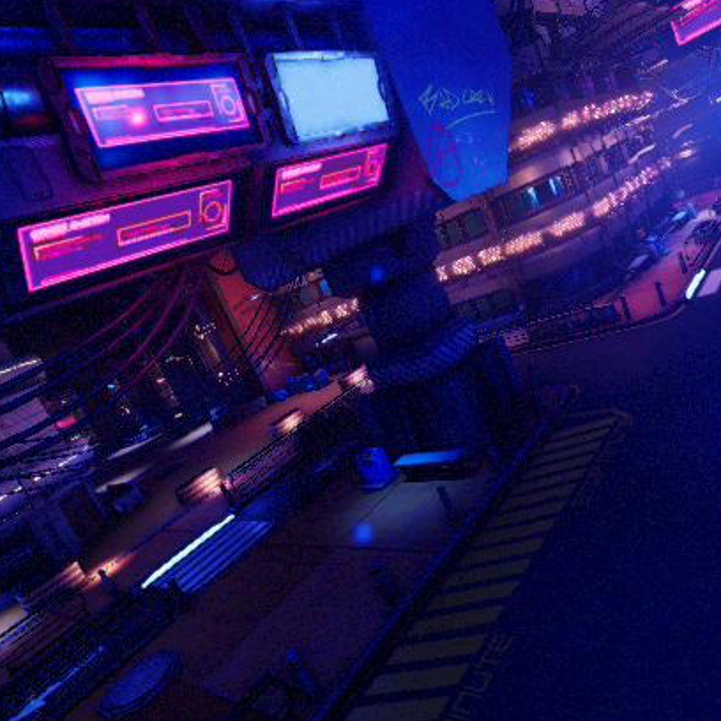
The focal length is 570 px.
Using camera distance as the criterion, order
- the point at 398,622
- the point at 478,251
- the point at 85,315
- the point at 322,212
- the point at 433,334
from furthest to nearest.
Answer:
the point at 85,315 → the point at 478,251 → the point at 433,334 → the point at 322,212 → the point at 398,622

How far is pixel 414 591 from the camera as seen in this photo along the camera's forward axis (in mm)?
12333

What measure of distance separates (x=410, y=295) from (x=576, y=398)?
6836 mm

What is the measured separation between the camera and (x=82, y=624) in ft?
60.7

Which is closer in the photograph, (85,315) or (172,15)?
(172,15)

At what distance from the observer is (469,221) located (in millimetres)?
32117

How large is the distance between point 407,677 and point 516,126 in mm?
26373

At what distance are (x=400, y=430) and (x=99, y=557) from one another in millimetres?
15279

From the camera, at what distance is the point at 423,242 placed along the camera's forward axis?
18121 mm

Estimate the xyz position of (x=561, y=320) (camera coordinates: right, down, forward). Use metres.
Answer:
(9.47, -1.82, 26.55)

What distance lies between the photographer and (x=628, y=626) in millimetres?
9149

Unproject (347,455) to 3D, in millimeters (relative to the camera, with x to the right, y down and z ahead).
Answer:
(-544, 4090, 24025)

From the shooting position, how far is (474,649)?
10.1m

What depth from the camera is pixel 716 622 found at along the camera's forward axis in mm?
8487

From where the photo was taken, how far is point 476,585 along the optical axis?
468 inches

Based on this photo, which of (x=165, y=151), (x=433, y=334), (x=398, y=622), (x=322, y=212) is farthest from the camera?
(x=433, y=334)

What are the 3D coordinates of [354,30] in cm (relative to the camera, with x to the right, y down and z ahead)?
(-13, -783, 1387)

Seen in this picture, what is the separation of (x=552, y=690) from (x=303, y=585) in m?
7.60

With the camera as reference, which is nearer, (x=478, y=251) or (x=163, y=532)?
(x=163, y=532)

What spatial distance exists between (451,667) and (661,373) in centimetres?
1258

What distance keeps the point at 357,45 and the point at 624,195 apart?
23.7 metres

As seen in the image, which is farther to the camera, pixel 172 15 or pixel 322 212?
pixel 322 212

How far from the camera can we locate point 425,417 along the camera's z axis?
59.4 ft
